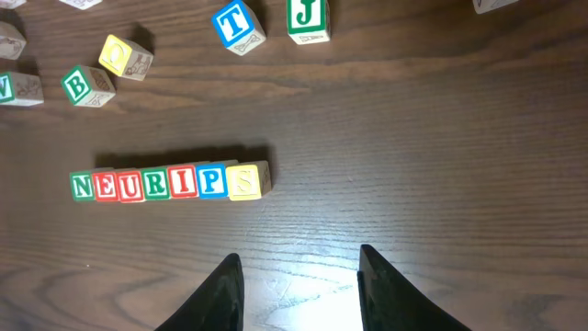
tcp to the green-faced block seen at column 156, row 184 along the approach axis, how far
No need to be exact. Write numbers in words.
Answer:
One hundred seventy-seven millimetres
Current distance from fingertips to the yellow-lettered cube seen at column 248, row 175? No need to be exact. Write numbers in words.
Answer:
One hundred sixty-eight millimetres
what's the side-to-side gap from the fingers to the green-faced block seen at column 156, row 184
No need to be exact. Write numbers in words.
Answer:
One hundred twenty-nine millimetres left
